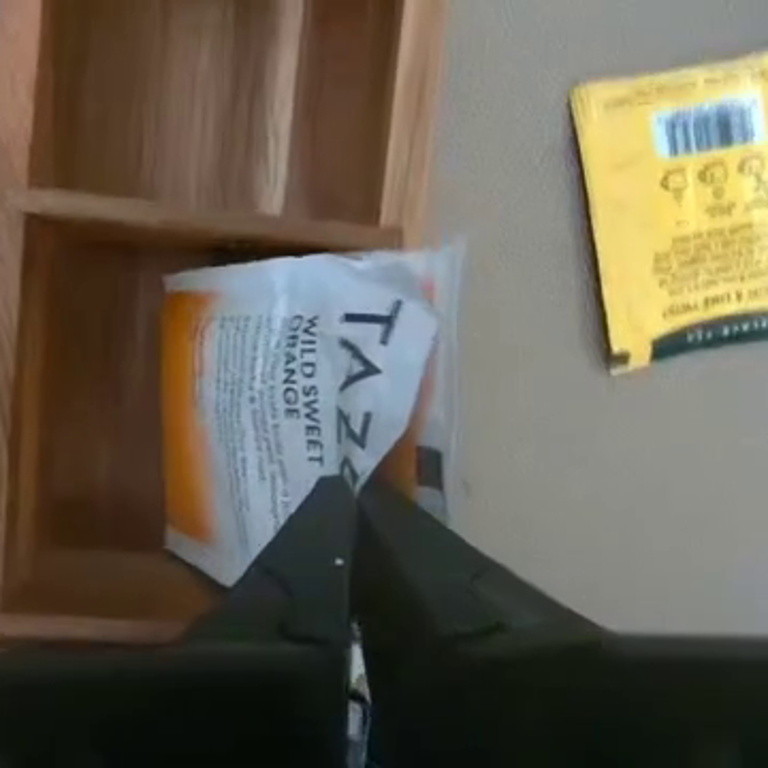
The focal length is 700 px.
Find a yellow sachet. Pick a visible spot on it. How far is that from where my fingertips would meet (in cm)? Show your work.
Where the fingertips would meet: pixel (355, 506), depth: about 10.9 cm
Yellow sachet: pixel (700, 150), depth: about 17.6 cm
Ahead = object depth - fingertip depth = 17.6 - 10.9 = 6.7 cm
Right of the fingertips: about 9.5 cm
Down from the fingertips: about -7.9 cm
Straight-line distance = sqrt(ahead^2 + right^2 + down^2) = sqrt(6.7^2 + 9.5^2 + (-7.9)^2) = 14.1 cm
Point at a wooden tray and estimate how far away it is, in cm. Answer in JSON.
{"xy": [212, 124], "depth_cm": 16.2}
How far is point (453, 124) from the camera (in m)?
0.175
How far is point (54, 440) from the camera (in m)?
0.161
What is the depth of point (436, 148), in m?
0.175
